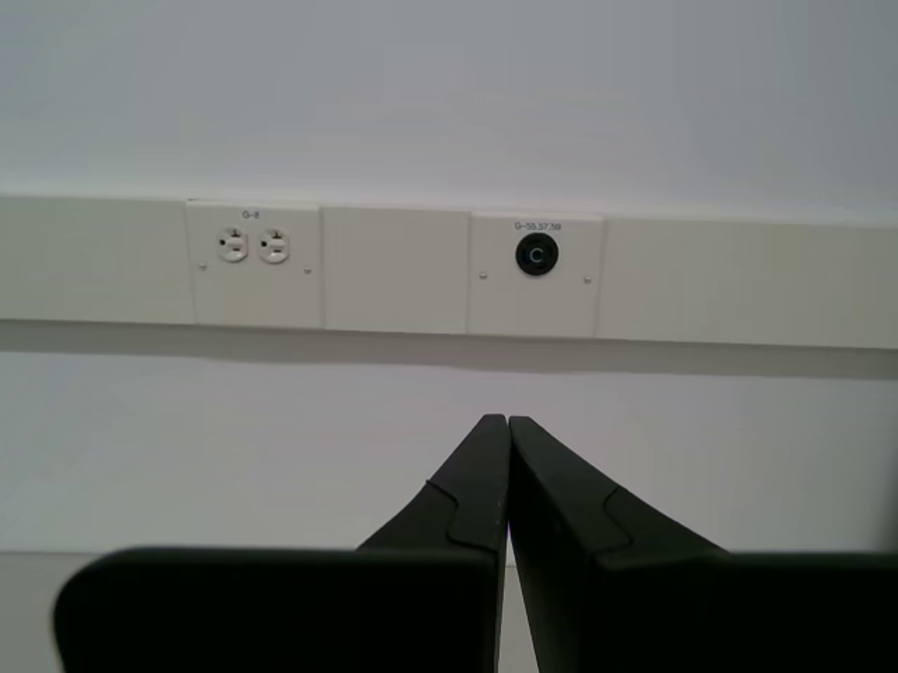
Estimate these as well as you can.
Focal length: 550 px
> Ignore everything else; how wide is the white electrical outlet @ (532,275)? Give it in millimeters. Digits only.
115
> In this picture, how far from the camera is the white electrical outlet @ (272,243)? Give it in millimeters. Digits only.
473
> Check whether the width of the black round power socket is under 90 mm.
Yep
